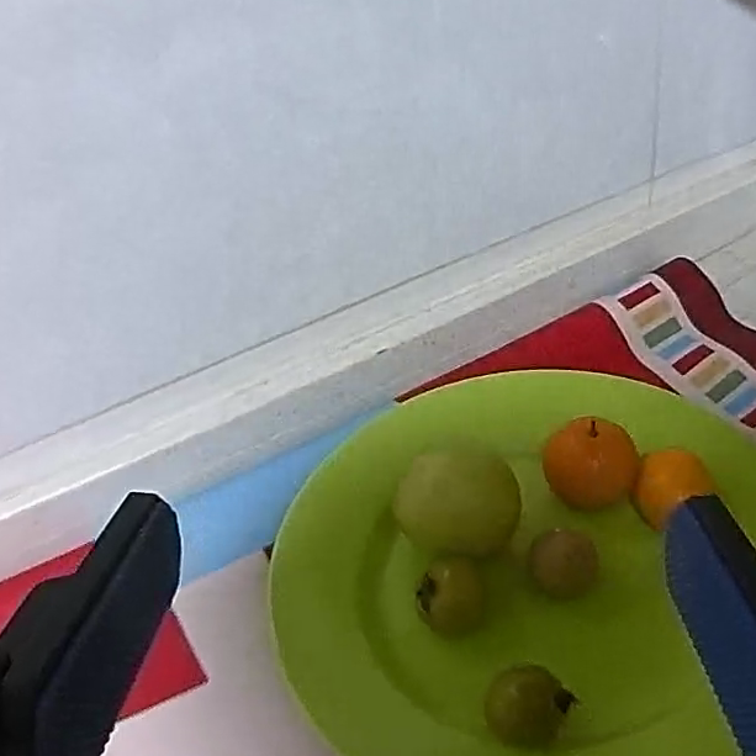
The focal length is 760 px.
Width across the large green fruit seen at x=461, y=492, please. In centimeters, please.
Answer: 5.0 centimetres.
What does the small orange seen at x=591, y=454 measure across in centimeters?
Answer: 3.9 centimetres.
